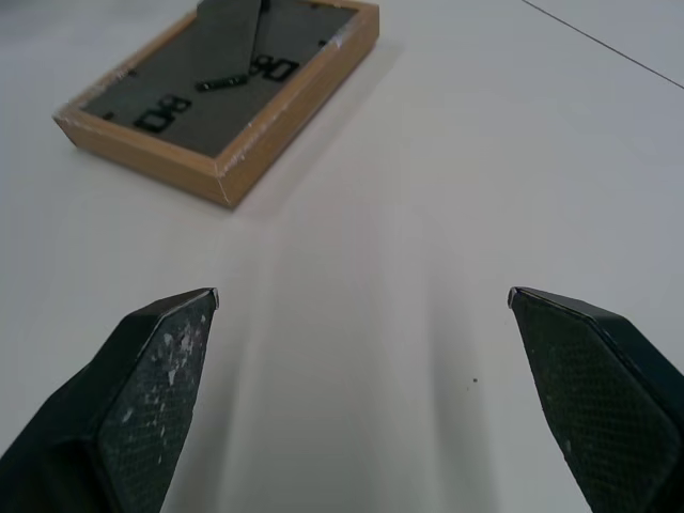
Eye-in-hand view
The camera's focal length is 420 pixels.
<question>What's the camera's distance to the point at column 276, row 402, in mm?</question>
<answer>146 mm or so.</answer>
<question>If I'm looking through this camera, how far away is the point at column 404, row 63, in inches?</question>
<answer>That's 10.0 in.</answer>
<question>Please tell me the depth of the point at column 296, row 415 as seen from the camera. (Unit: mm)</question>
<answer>Its depth is about 143 mm.</answer>
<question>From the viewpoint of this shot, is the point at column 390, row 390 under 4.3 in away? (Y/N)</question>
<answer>N</answer>
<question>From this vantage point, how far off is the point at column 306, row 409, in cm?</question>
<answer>It's 14.4 cm away.</answer>
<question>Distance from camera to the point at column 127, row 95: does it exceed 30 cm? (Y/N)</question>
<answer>N</answer>
